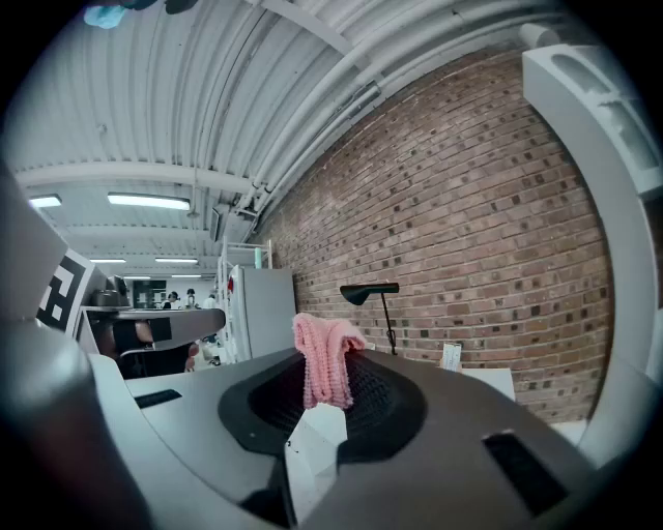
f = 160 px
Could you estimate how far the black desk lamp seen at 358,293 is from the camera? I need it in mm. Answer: Around 760 mm.
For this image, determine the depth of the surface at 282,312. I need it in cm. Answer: Somewhere near 139.6 cm.
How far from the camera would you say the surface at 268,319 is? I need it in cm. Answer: Its depth is about 129.4 cm.
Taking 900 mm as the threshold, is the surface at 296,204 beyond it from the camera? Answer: yes
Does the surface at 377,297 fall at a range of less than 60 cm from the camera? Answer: no
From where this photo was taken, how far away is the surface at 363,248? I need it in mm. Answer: Depth: 1010 mm.
